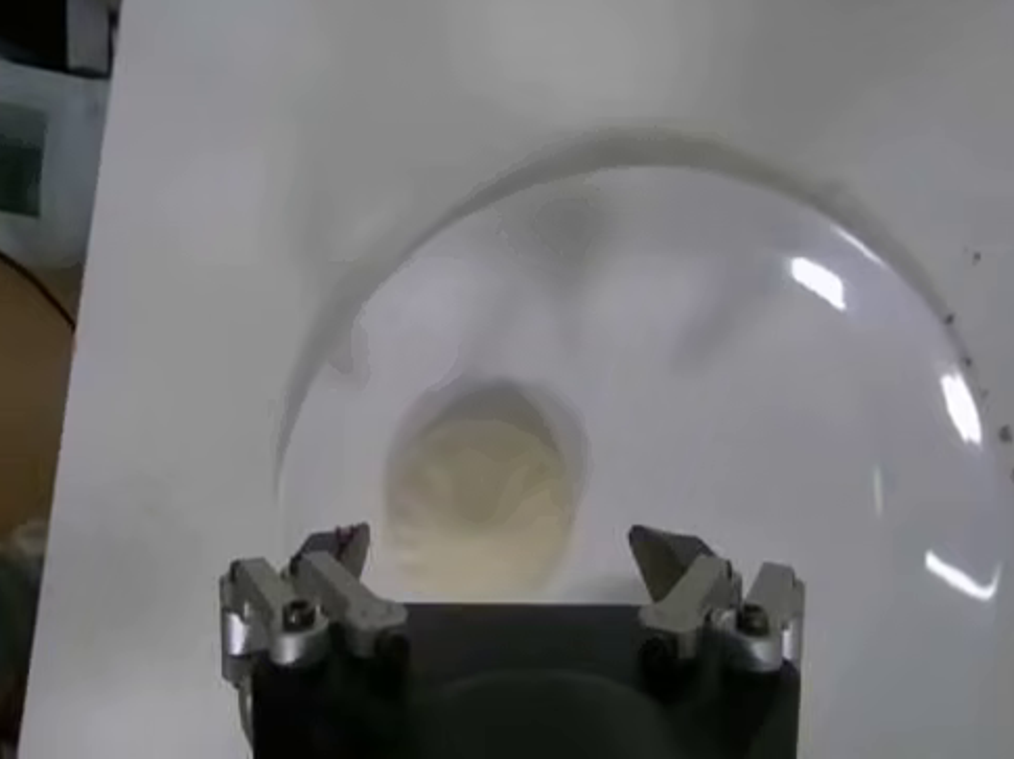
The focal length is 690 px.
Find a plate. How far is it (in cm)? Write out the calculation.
Position in the image: (734, 362)
Opposite edges: (367, 301), (1004, 560)
Apparent size = sqrt((1004 - 367)^2 + (560 - 301)^2) = 688 px
Real size ≈ 31.2 cm
Distance = focal length * real size / apparent size = 690 * 31.2 / 688 = 31.3 cm
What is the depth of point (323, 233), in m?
0.30
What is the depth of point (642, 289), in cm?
30.3
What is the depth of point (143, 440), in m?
0.31
